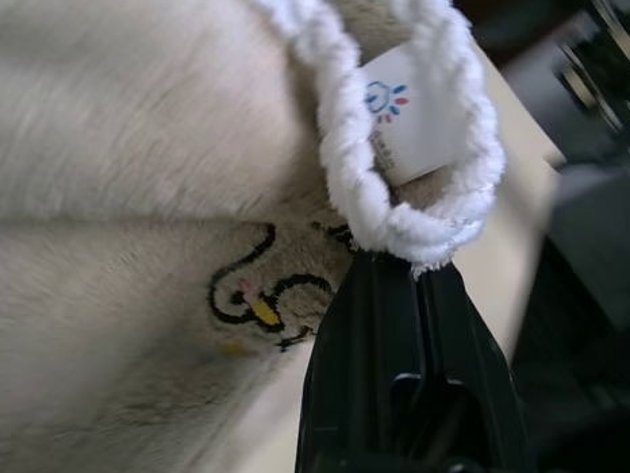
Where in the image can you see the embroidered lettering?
(258,291)

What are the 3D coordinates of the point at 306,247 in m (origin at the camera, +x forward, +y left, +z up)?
(0.199, 0.003, -0.004)

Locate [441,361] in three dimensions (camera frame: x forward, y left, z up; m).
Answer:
(0.120, -0.029, -0.028)

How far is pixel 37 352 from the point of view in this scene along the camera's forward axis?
0.18m

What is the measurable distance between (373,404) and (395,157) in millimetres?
96

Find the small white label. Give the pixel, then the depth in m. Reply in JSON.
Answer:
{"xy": [410, 114], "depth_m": 0.178}

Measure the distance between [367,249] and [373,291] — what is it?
2.1cm

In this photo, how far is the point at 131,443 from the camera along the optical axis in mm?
200

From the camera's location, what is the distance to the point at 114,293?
18.3cm

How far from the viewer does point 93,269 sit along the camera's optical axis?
17.9cm

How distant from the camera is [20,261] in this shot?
0.17 m

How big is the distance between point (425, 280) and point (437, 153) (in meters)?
0.05

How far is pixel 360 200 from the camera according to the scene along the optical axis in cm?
15.0

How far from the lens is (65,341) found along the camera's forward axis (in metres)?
0.18

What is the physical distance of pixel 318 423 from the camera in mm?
109

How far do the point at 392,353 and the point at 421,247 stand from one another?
3.7 cm
